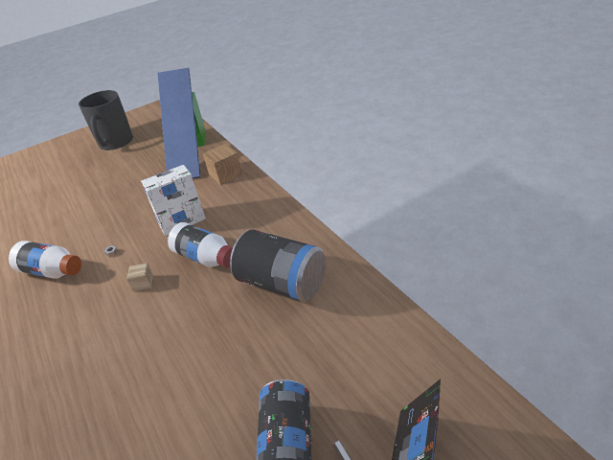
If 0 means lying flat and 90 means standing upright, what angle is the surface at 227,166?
90 deg
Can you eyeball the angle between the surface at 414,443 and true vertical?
29 deg
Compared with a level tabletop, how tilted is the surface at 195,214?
90 deg
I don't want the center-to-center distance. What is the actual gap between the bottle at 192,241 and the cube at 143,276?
1.6 inches
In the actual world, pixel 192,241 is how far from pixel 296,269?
7.4 inches
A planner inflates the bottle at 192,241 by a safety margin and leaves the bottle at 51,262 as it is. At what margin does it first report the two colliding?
5.4 inches
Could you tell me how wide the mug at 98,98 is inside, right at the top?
2.9 inches
